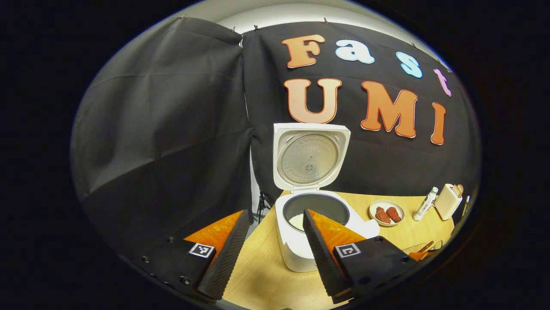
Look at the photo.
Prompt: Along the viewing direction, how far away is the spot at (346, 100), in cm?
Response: I'd estimate 59.7 centimetres.

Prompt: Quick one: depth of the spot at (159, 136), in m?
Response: The camera is 0.371 metres from the spot at (159, 136).

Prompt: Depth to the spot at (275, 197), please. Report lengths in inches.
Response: Estimated at 45.2 inches.

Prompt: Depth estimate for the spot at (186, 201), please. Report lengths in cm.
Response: The camera is 51.1 centimetres from the spot at (186, 201).

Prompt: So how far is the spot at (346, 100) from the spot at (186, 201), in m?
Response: Around 0.974 metres, point to point.

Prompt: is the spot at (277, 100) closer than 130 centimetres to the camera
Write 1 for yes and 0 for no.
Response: 1

